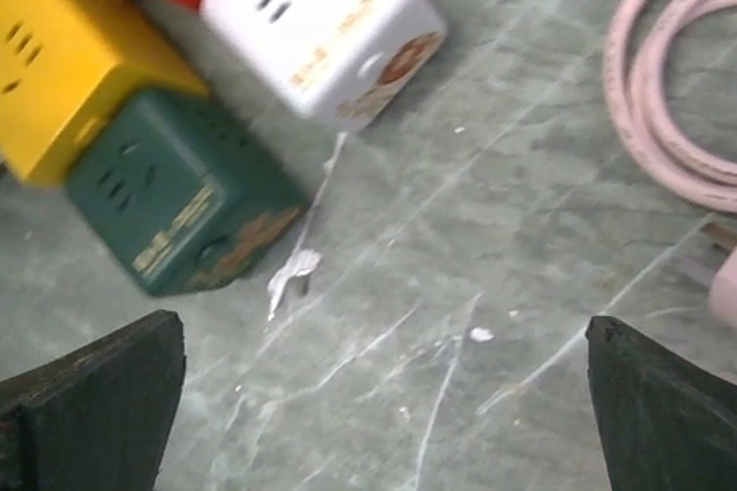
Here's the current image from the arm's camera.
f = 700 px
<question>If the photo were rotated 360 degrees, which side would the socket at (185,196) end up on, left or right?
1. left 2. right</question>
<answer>1.</answer>
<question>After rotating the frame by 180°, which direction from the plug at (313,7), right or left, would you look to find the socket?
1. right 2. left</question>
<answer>1.</answer>
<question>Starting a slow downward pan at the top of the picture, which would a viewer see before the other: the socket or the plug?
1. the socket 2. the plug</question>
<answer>2.</answer>
